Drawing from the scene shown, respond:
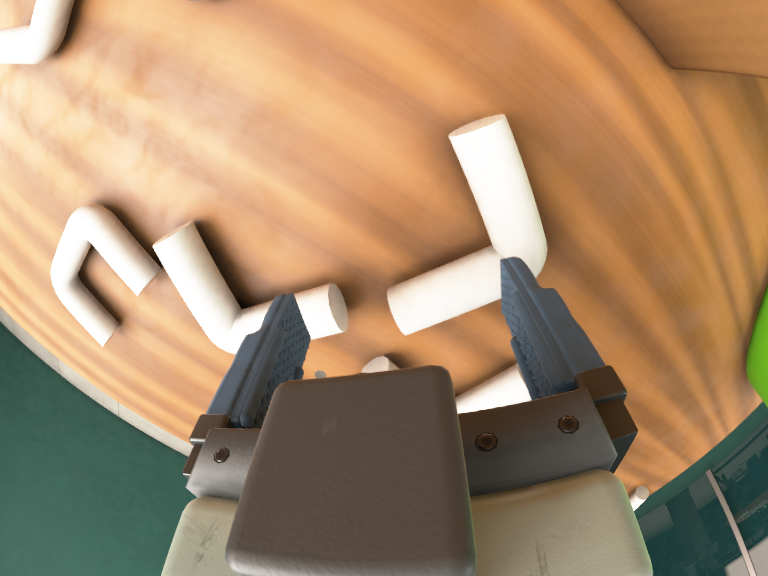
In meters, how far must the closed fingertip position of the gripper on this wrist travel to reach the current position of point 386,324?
0.071

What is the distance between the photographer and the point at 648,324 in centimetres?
22.3

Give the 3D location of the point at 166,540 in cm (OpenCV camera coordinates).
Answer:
(-117.3, 136.2, 123.4)

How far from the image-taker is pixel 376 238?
196 millimetres

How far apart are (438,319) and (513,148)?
3.90 inches

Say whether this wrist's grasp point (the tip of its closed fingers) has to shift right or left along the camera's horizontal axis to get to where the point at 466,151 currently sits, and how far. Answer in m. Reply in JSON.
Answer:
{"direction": "right", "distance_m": 0.031}

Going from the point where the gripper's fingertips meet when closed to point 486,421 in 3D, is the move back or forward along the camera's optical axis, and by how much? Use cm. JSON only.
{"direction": "back", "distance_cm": 9.2}

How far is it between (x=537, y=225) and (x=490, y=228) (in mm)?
25

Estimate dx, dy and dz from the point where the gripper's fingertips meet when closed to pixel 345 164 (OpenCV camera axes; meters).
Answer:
(-0.027, -0.072, 0.016)

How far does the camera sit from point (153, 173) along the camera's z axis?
0.174 meters

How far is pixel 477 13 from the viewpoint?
0.129 m

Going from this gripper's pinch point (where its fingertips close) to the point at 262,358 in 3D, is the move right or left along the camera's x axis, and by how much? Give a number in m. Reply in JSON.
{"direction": "left", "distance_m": 0.051}

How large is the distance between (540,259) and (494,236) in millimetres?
28

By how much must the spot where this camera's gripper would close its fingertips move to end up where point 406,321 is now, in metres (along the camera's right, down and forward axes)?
(0.005, 0.012, 0.031)

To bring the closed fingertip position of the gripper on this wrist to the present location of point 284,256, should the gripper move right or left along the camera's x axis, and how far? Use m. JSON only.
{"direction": "left", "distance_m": 0.068}

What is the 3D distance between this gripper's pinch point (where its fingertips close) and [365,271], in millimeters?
55

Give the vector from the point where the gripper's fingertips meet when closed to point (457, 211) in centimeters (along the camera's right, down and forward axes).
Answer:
(3.4, -4.9, 2.8)

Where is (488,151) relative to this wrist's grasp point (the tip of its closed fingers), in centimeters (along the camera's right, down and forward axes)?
(4.0, -6.7, -1.8)

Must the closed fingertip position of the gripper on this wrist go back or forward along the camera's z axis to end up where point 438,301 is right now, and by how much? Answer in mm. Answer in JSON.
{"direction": "forward", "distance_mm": 24}

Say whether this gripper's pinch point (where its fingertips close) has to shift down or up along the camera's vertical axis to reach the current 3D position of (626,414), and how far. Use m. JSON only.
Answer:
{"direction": "down", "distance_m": 0.025}
